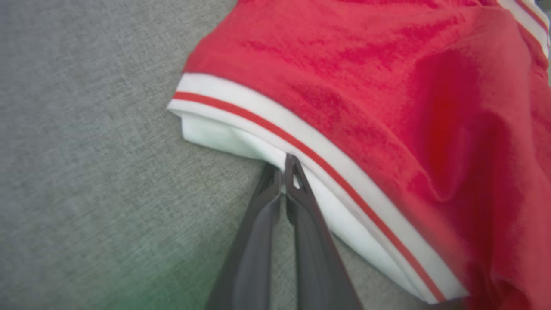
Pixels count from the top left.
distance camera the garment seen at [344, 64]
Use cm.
11.2 cm
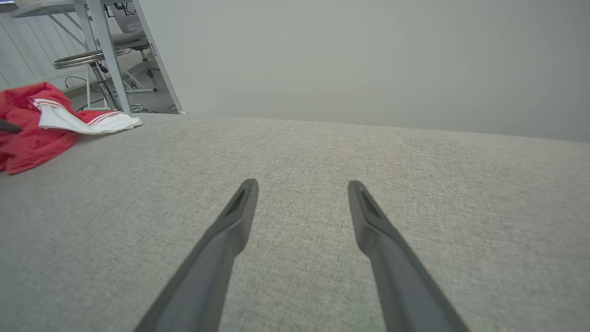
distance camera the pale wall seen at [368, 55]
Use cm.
42.6 cm
